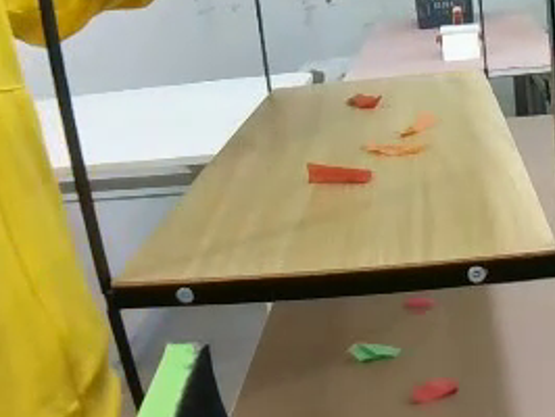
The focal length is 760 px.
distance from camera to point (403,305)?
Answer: About 608 mm.
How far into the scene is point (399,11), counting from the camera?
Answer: About 3471 mm.
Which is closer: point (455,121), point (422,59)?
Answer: Point (455,121).
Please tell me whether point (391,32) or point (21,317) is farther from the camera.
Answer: Point (391,32).
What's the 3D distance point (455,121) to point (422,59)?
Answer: About 1524 mm.
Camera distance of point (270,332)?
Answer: About 601 mm.
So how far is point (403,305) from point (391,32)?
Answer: About 1955 mm.
